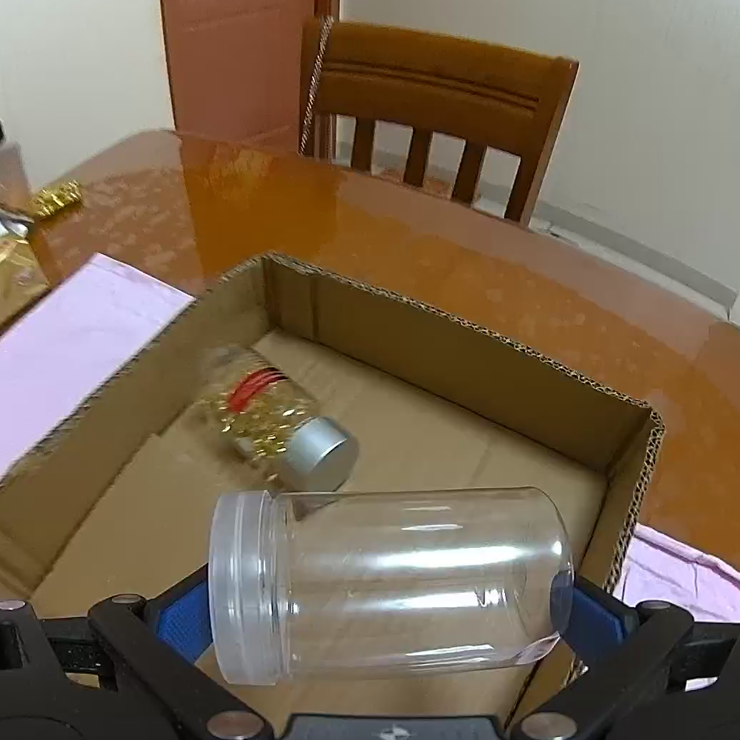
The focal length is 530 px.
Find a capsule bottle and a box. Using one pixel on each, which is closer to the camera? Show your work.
Capsule bottle: at (276, 423), depth ≈ 26.0 cm
Box: at (633, 487), depth ≈ 22.7 cm
Compare the depths: 22.7 < 26.0
Closer: box
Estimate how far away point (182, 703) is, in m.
0.06
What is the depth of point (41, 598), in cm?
23.1
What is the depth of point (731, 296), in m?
1.70
